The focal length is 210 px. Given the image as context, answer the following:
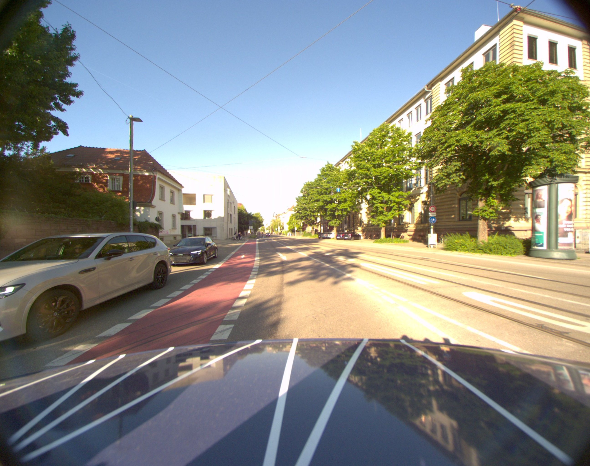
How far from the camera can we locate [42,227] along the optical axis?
31.7 feet

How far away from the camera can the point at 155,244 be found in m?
6.36

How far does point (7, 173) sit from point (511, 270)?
22732mm

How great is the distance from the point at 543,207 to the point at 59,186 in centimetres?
2809

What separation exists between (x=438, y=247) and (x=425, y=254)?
6158 millimetres

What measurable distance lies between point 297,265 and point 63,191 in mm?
13830

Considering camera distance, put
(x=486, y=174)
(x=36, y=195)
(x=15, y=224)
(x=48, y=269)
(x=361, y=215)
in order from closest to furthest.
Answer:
(x=48, y=269)
(x=15, y=224)
(x=36, y=195)
(x=486, y=174)
(x=361, y=215)

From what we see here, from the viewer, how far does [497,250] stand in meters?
13.2

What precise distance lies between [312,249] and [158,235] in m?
15.6

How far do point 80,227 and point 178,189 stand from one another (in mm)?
17974

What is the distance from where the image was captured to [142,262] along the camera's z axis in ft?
17.7

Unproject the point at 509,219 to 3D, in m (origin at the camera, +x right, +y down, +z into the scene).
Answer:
(17.91, -1.31, 17.35)

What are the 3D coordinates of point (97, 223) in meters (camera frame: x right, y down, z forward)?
(-12.47, -0.72, 12.99)

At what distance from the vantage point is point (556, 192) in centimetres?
1090

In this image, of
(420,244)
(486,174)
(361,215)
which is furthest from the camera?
(361,215)

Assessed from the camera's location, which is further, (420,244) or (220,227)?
(220,227)

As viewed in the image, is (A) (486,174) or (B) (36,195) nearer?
(B) (36,195)

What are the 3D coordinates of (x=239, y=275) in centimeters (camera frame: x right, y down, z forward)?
(-232, 162, 841)

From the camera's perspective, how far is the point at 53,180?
12.5m

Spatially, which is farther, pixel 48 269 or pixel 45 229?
pixel 45 229

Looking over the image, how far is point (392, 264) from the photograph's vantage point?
1029cm

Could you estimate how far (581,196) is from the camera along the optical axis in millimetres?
18787

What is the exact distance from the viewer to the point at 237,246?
81.7 ft
